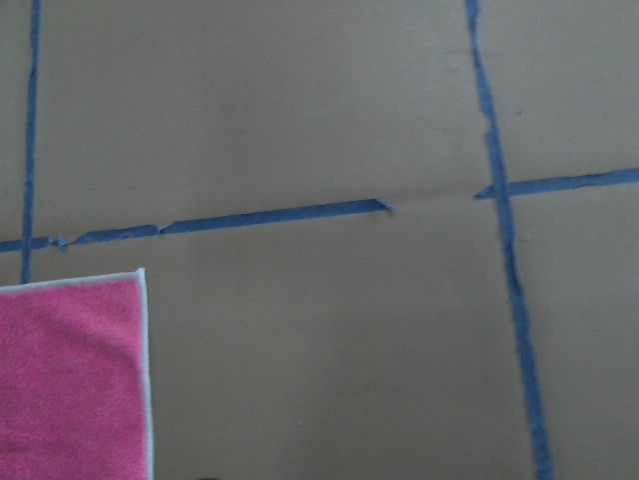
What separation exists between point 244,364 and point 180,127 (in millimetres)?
207

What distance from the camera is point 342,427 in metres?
0.33

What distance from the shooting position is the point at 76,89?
426 mm

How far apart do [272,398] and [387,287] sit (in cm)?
11.9

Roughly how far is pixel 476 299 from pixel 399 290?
0.05 m

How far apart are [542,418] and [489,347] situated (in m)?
0.06

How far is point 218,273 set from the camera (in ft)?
1.21

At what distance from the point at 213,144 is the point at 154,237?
9.2 centimetres

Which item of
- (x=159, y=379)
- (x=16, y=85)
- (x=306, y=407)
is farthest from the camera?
(x=16, y=85)

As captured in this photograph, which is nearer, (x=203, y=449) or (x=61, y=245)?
(x=203, y=449)

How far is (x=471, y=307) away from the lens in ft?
1.07

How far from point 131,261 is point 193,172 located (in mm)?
90

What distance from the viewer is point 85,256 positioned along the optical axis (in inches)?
15.54

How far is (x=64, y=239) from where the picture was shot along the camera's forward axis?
401mm

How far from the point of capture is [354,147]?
36.4 cm

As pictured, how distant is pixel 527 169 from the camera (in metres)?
0.34

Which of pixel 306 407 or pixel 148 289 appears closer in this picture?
pixel 306 407

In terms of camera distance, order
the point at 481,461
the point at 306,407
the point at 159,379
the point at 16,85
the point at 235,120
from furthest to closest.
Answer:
the point at 16,85, the point at 235,120, the point at 159,379, the point at 306,407, the point at 481,461

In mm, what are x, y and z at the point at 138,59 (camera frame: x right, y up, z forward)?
(-166, 162, 419)

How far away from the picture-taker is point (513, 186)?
335mm

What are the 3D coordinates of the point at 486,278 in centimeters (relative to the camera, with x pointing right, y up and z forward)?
(11.8, -2.8, 32.8)

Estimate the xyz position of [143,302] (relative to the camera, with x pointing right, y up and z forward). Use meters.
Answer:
(-0.144, -0.052, 0.375)

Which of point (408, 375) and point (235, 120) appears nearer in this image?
point (408, 375)
